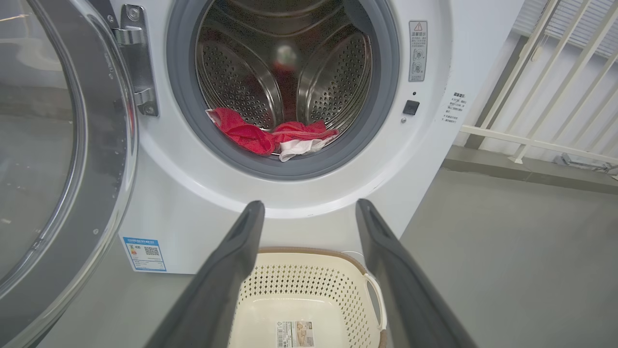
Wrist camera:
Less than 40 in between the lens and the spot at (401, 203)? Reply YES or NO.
YES
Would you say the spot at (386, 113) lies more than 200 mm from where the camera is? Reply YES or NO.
YES
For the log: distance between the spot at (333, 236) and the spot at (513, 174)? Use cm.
148.2 cm
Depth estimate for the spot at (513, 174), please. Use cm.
140.0 cm
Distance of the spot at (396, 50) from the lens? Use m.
0.356 m
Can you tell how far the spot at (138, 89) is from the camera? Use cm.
33.1 cm
